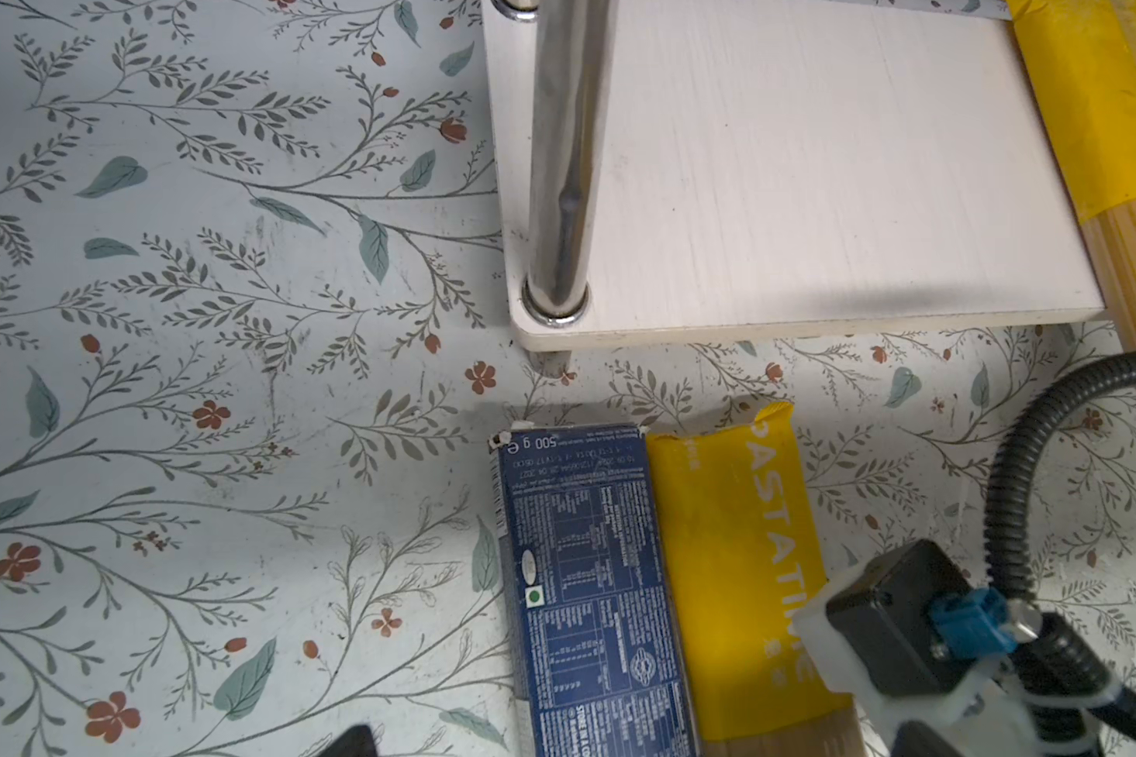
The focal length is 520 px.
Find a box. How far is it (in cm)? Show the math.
Position in the image: (610, 747)
Edge pixels: (515, 692), (682, 662)
Size in pixels = sqrt((682 - 515)^2 + (692 - 662)^2) = 170 px
Real size ≈ 7.5 cm
Depth = focal length * real size / size in pixels = 520 * 7.5 / 170 = 22.9 cm
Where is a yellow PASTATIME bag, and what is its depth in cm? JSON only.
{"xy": [744, 562], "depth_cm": 26.1}
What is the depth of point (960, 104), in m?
0.317
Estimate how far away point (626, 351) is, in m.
0.306
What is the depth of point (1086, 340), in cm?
38.2
